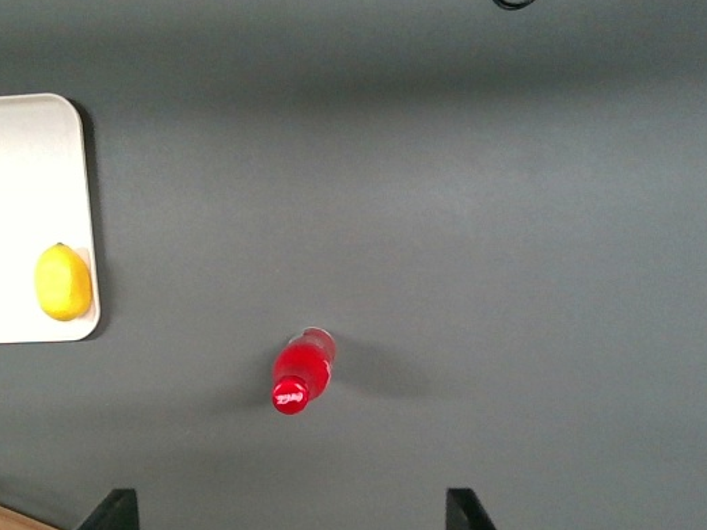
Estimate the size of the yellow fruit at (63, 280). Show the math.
Real span: about 8.1 cm
Edge pixels: (63, 244), (63, 320)
Span in the image = 320 - 244 = 76 px
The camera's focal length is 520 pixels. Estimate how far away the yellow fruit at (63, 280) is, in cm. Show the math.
Distance from the camera = focal length * real span / span in the image = 520 * 8.1 / 76 = 55.4 cm
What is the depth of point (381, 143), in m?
0.552
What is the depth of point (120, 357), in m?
0.600
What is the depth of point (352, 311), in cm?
57.7
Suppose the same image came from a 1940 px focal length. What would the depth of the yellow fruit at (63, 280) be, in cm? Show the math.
Distance from the camera = focal length * real span / span in the image = 1940 * 8.1 / 76 = 206.8 cm
